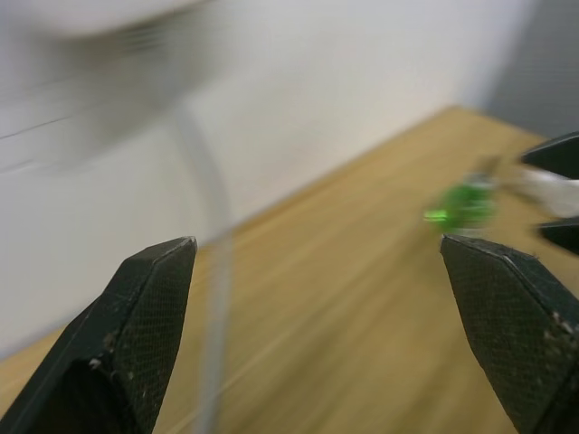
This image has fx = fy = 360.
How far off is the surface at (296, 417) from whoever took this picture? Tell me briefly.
The scene depth at the surface at (296, 417) is 181 millimeters.
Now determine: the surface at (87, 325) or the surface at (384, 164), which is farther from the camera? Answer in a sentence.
Of the pair the surface at (87, 325) and the surface at (384, 164), the one farther out is the surface at (384, 164).
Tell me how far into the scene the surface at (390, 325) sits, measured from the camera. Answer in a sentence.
The distance from the camera to the surface at (390, 325) is 222 millimeters.
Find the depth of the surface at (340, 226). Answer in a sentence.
Relative to the camera, the surface at (340, 226) sits at a depth of 290 millimeters.
